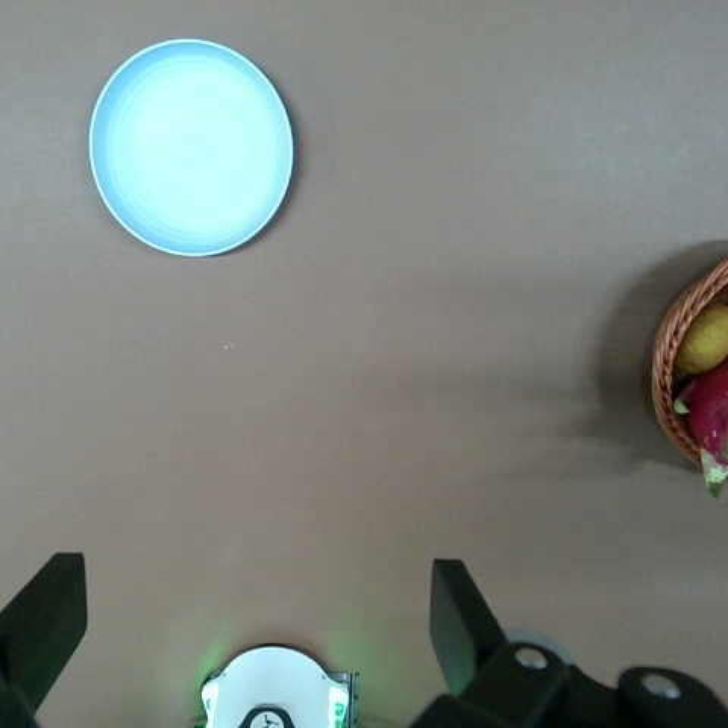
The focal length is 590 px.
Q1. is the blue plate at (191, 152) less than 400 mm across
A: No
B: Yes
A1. B

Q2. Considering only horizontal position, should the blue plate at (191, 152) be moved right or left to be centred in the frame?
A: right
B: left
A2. A

